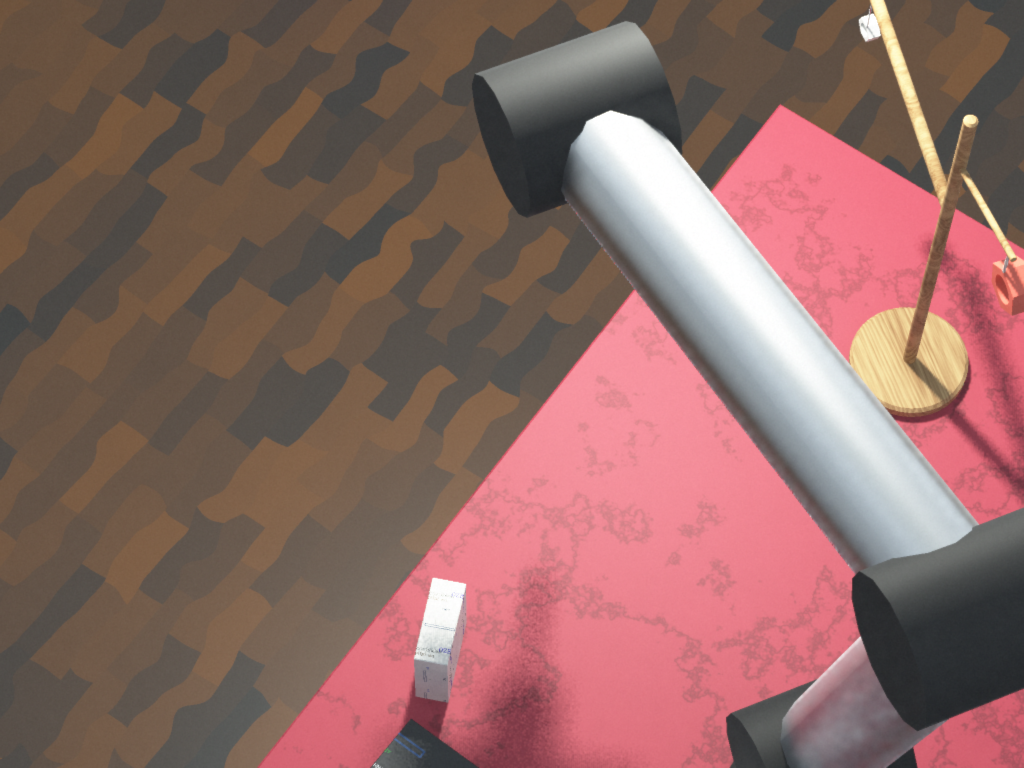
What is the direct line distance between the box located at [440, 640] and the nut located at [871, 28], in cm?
62 centimeters.
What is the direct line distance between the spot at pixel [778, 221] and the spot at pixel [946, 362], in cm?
21 centimeters.
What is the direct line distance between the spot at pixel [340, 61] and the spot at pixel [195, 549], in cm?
64 centimeters.
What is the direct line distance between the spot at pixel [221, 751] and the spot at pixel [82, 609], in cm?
22 centimeters.
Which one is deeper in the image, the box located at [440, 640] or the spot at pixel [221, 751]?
The spot at pixel [221, 751].
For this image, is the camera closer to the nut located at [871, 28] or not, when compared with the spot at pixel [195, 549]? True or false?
True.
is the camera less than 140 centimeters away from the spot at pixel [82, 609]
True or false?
False.
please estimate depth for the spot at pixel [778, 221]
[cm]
292 centimeters.
